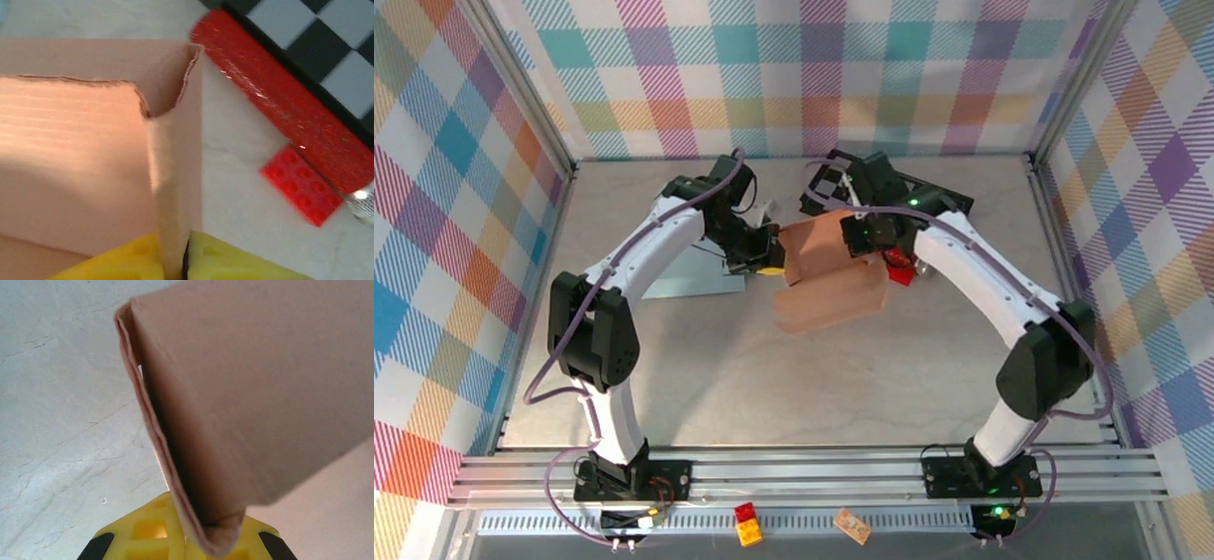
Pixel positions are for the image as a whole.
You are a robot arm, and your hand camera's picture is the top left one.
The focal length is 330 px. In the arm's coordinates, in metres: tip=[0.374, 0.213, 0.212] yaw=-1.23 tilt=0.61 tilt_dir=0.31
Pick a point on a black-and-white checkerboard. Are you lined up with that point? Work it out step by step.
Black-and-white checkerboard: pixel (341, 1)
Going straight down, the gripper lands at: (170, 205)
Error right in the image ≈ 0.141 m
Error up in the image ≈ 0.161 m
Image right, in the arm's axes = (cos(yaw), sin(yaw)) = (cos(-1.23), sin(-1.23)) = (0.334, -0.942)
Image up, in the arm's axes = (-sin(yaw), cos(yaw)) = (0.942, 0.334)
Move = error right · image right + error up · image up = 0.141 · (0.334, -0.942) + 0.161 · (0.942, 0.334) = (0.199, -0.079) m
Target = tip + move = (0.374, 0.213) + (0.199, -0.079) = (0.573, 0.134) m
Length of the move = √(0.199² + (-0.079)²) = 0.214 m
Lined up (within 0.02 m)? 0.214 ≥ 0.02, so no
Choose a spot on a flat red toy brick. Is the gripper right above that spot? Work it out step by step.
Flat red toy brick: pixel (299, 185)
Going straight down, the gripper lands at: (170, 205)
Error right in the image ≈ 0.107 m
Error up in the image ≈ 0.013 m
Image right, in the arm's axes = (cos(yaw), sin(yaw)) = (cos(-1.23), sin(-1.23)) = (0.334, -0.942)
Image up, in the arm's axes = (-sin(yaw), cos(yaw)) = (0.942, 0.334)
Move = error right · image right + error up · image up = 0.107 · (0.334, -0.942) + 0.013 · (0.942, 0.334) = (0.048, -0.096) m
Target = tip + move = (0.374, 0.213) + (0.048, -0.096) = (0.422, 0.117) m
Length of the move = √(0.048² + (-0.096)²) = 0.107 m
Lined up (within 0.02 m)? 0.107 ≥ 0.02, so no
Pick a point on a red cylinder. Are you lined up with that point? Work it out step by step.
Red cylinder: pixel (283, 122)
Going straight down, the gripper lands at: (170, 205)
Error right in the image ≈ 0.092 m
Error up in the image ≈ 0.064 m
Image right, in the arm's axes = (cos(yaw), sin(yaw)) = (cos(-1.23), sin(-1.23)) = (0.334, -0.942)
Image up, in the arm's axes = (-sin(yaw), cos(yaw)) = (0.942, 0.334)
Move = error right · image right + error up · image up = 0.092 · (0.334, -0.942) + 0.064 · (0.942, 0.334) = (0.091, -0.065) m
Target = tip + move = (0.374, 0.213) + (0.091, -0.065) = (0.465, 0.148) m
Length of the move = √(0.091² + (-0.065)²) = 0.112 m
Lined up (within 0.02 m)? 0.112 ≥ 0.02, so no
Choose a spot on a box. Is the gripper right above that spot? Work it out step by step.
Box: pixel (49, 152)
Going straight down, the gripper lands at: (170, 205)
Error right in the image ≈ -0.051 m
Error up in the image ≈ 0.032 m
Image right, in the arm's axes = (cos(yaw), sin(yaw)) = (cos(-1.23), sin(-1.23)) = (0.334, -0.942)
Image up, in the arm's axes = (-sin(yaw), cos(yaw)) = (0.942, 0.334)
Move = error right · image right + error up · image up = -0.051 · (0.334, -0.942) + 0.032 · (0.942, 0.334) = (0.013, 0.059) m
Target = tip + move = (0.374, 0.213) + (0.013, 0.059) = (0.387, 0.272) m
Length of the move = √(0.013² + 0.059²) = 0.060 m
Lined up (within 0.02 m)? 0.060 ≥ 0.02, so no
